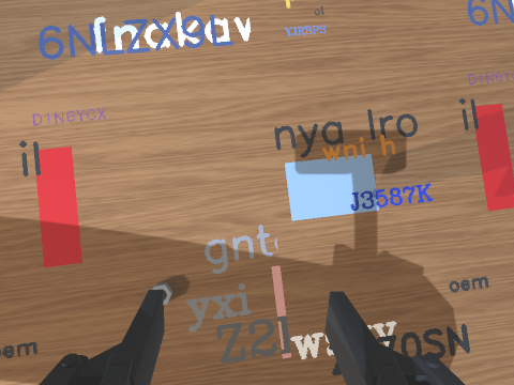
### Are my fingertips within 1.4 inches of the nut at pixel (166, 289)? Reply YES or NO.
NO

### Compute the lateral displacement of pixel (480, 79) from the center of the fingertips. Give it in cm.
18.6 centimetres right

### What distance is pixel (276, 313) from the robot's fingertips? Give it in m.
~0.088 metres

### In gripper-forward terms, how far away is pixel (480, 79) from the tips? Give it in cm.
~13.2 centimetres

